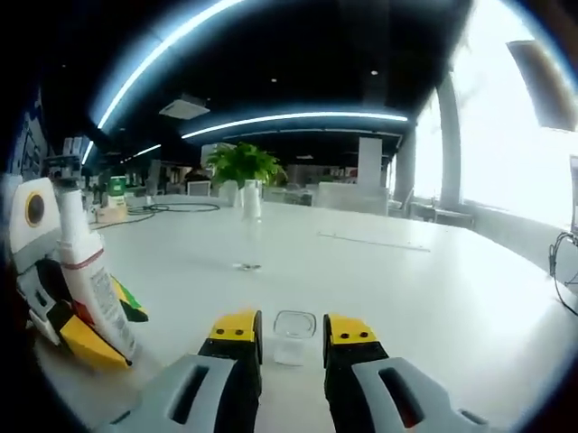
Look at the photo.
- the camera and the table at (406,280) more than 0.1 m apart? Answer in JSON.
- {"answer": true}
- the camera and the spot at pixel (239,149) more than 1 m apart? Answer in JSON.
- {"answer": false}
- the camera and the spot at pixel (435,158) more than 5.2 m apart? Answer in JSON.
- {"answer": false}
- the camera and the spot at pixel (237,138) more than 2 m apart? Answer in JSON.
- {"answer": true}
